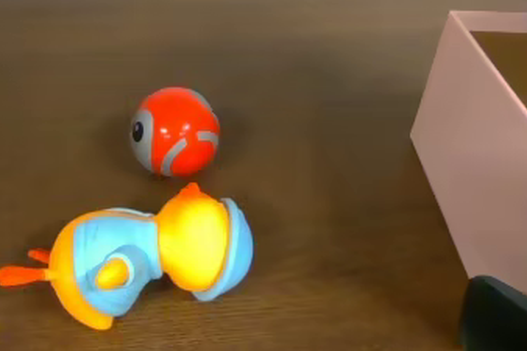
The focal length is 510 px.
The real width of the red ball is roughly 5.5 centimetres.
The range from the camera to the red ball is 31.1 centimetres.
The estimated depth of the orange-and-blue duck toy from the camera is 23.7 centimetres.
